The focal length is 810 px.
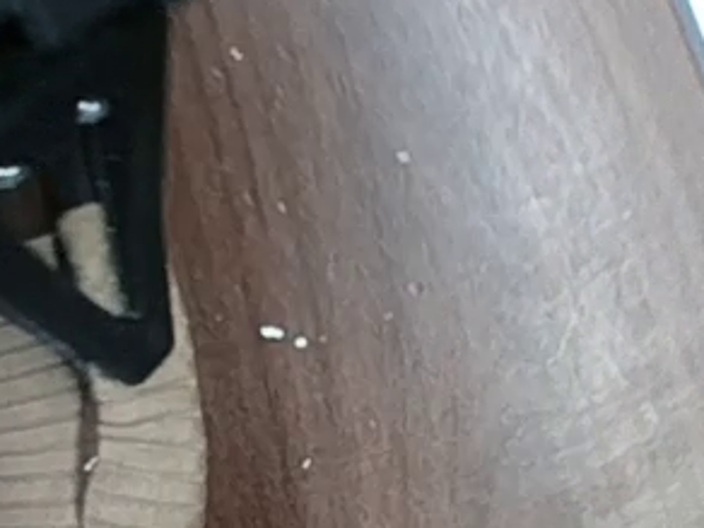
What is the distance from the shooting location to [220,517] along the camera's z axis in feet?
0.613

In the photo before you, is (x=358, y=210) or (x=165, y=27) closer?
(x=165, y=27)

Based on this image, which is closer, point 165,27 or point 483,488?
point 165,27

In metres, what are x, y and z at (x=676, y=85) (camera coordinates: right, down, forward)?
(0.085, -0.044, 0.197)

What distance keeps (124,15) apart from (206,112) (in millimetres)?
62

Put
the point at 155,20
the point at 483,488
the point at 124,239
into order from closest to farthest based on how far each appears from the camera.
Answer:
1. the point at 155,20
2. the point at 124,239
3. the point at 483,488

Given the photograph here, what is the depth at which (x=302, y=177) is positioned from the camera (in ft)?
0.632

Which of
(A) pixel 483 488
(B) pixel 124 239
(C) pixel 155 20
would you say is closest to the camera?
(C) pixel 155 20

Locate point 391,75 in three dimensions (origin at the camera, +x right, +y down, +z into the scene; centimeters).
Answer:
(1.0, -4.6, 19.5)

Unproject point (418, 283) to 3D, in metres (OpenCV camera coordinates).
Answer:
(0.016, 0.005, 0.192)

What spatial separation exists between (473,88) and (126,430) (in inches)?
4.62

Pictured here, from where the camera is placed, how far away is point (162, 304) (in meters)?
0.172

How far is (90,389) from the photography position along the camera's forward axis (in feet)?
0.608

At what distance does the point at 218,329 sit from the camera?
0.190 m

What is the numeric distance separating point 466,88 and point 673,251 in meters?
0.066

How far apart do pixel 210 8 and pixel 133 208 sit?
6.5 cm

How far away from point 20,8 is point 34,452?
12.6 centimetres

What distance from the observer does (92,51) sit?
12.9 centimetres

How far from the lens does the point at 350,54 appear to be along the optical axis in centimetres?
19.5

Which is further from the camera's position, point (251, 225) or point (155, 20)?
point (251, 225)

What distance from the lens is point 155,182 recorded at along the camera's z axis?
15.9cm

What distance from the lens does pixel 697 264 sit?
0.638 feet

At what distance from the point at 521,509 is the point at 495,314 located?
48mm
